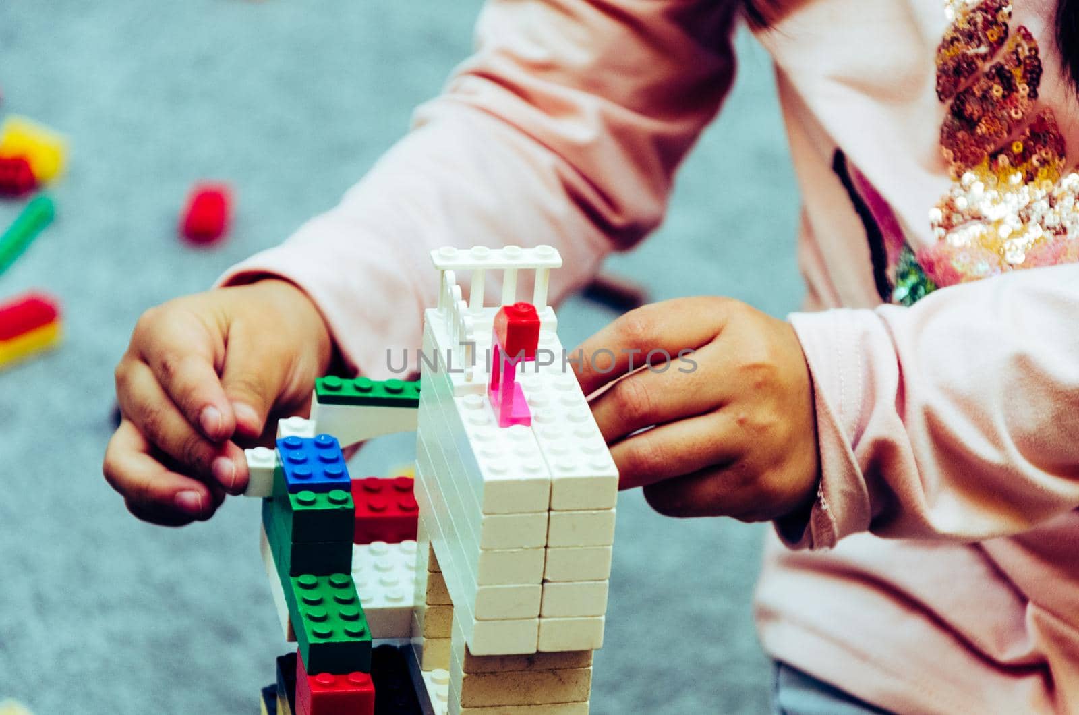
For the plastic building block @ column 570, row 444 versus the green plastic brick @ column 367, row 392, the deeper object is the green plastic brick.
The white plastic brick @ column 485, row 446 sits 0.445 m from the camera.
The blue plastic brick @ column 313, row 465 sits 0.506 m from the camera.
